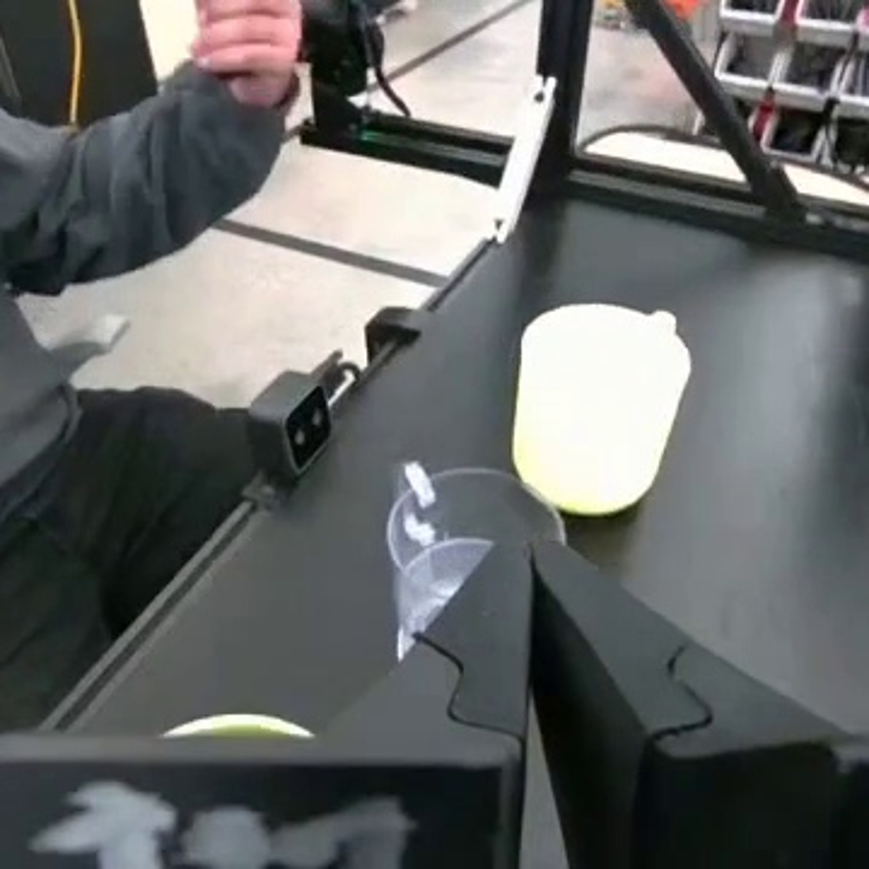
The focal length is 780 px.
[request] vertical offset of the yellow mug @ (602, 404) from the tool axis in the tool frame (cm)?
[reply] 6.1cm down
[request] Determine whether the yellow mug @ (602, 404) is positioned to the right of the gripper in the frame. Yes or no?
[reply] yes
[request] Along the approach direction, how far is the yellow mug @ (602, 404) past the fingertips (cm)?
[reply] 26.5cm
